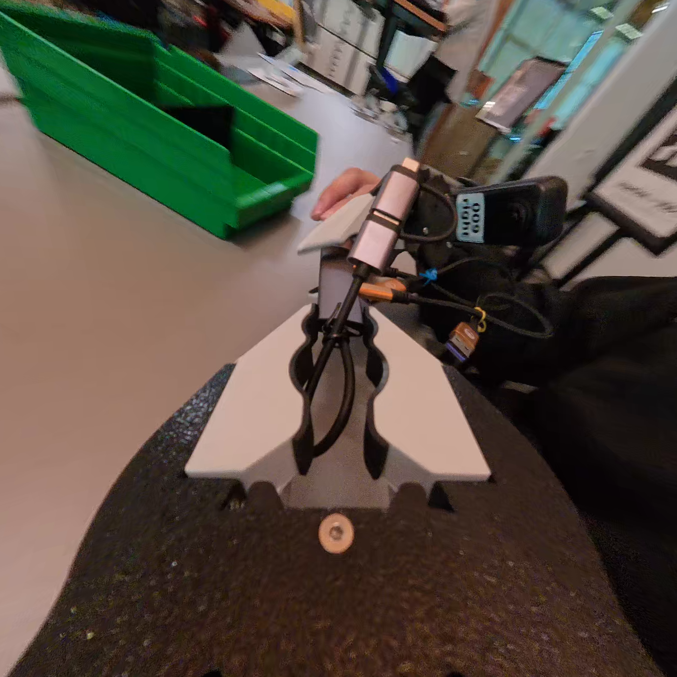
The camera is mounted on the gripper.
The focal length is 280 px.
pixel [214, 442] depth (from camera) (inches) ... 2.8
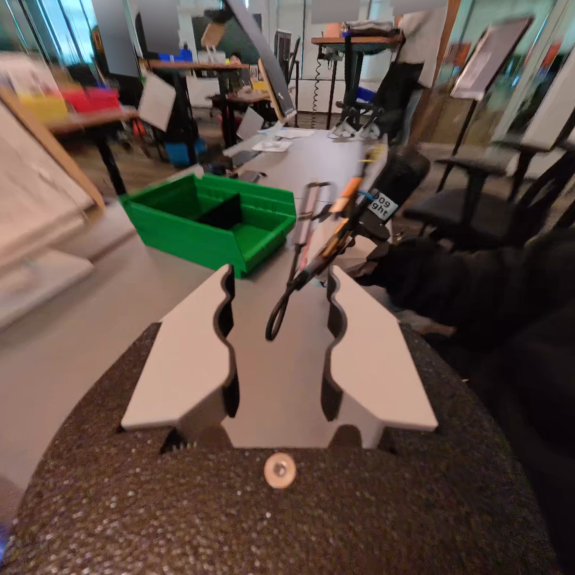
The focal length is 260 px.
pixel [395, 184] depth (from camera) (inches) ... 11.9
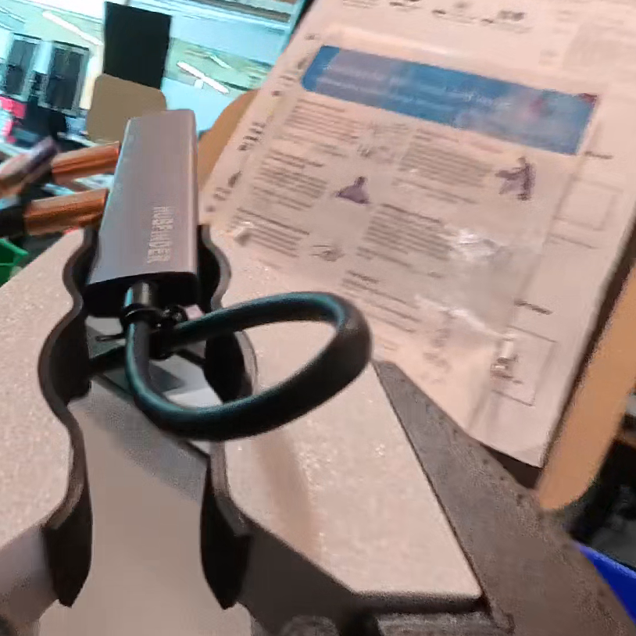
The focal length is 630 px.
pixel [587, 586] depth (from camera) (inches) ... 3.0
